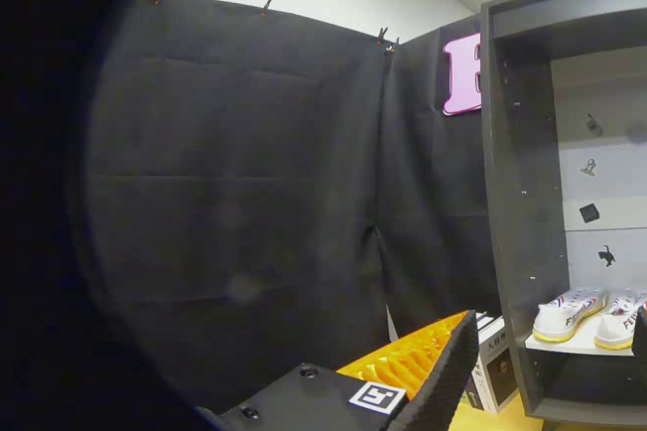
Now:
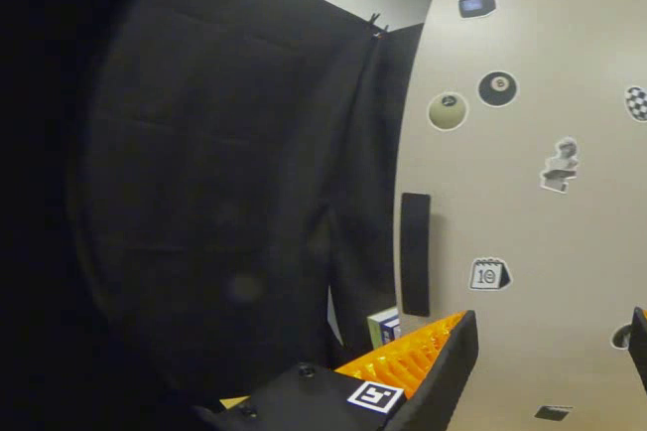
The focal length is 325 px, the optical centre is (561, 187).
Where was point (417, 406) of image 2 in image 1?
on the gripper
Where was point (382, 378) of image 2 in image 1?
on the gripper
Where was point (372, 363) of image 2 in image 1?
on the gripper
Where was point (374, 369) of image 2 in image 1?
on the gripper
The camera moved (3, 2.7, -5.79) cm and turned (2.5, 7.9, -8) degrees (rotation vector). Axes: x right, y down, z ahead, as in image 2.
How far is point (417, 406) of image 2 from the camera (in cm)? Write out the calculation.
Same point in image 1: it moves with the camera, so can't triangulate
Depth by eye ~ 6.3 cm
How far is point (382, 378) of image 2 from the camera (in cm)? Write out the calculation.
Same point in image 1: it moves with the camera, so can't triangulate
Depth by eye ~ 7.5 cm
